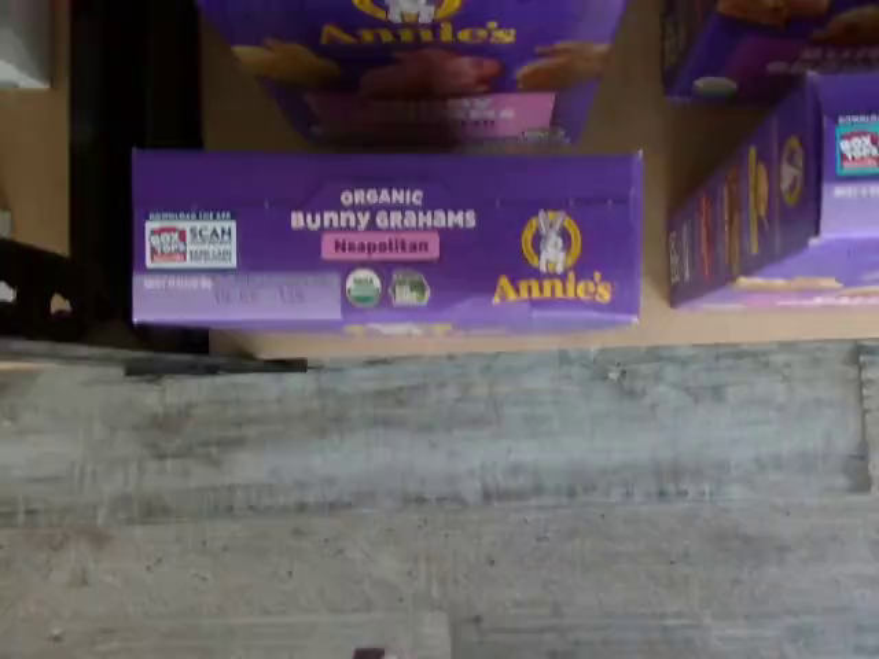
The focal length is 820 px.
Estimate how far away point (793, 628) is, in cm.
46.6
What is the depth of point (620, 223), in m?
0.217
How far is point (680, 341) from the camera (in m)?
0.417
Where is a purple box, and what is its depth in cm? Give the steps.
Location: (431, 246)
Opposite edges: (135, 241), (641, 246)
Apparent size = √((641 − 135)² + (246 − 241)²) = 506 px
True size ≈ 13.5 cm
Depth = focal length × true size / apparent size = 820 × 13.5 / 506 = 21.9 cm
